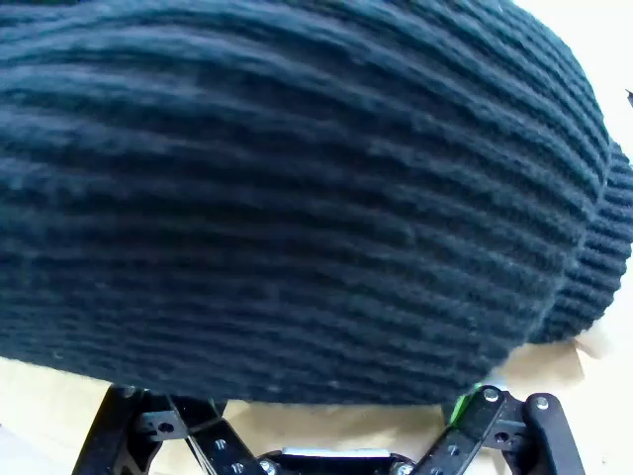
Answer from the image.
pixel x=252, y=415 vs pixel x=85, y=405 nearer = pixel x=252, y=415
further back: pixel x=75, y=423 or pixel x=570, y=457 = pixel x=75, y=423
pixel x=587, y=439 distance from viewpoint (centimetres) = 18
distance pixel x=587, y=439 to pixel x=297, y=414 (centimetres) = 21
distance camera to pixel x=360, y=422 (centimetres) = 17
